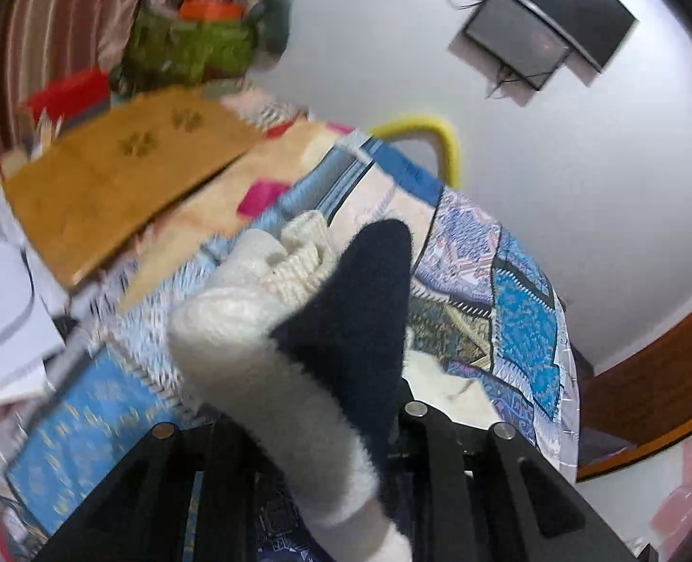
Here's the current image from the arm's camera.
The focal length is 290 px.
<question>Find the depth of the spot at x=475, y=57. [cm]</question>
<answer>89.0 cm</answer>
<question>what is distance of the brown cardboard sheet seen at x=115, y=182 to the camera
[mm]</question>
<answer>349 mm</answer>
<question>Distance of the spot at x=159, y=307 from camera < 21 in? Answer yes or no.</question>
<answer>yes</answer>
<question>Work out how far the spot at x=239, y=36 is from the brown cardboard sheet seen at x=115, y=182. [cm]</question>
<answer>113.2 cm</answer>
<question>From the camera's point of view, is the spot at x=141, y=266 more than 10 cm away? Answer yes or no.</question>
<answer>yes</answer>
